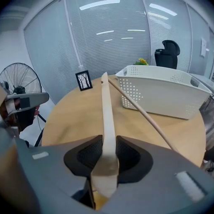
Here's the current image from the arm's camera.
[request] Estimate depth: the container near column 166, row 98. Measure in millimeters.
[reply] 148 mm
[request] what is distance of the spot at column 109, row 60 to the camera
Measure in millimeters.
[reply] 790 mm
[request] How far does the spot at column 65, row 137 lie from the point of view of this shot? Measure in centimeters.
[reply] 21.4 cm
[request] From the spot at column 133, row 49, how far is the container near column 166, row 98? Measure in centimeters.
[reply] 93.2 cm
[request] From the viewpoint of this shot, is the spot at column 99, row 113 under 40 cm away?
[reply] yes
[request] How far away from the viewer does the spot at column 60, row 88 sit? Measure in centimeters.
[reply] 111.4 cm
